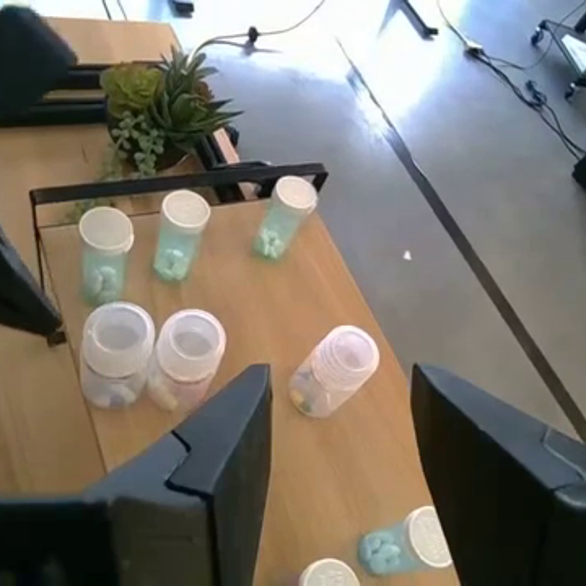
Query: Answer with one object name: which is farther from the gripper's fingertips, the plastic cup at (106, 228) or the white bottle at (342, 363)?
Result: The plastic cup.
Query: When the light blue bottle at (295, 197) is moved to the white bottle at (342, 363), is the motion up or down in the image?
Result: Down.
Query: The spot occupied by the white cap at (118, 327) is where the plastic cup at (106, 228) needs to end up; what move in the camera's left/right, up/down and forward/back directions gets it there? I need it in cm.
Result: Right 1.3 centimeters, down 4.9 centimeters, back 2.1 centimeters.
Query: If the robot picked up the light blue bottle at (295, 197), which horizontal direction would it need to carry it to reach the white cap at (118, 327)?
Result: Left.
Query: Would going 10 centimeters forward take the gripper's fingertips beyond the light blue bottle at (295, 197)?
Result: No.
